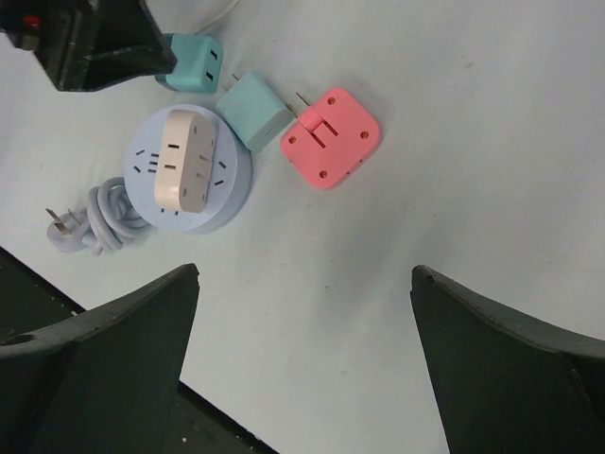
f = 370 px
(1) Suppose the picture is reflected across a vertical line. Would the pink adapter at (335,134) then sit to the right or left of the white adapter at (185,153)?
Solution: left
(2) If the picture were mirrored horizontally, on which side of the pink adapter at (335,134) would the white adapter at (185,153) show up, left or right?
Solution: right
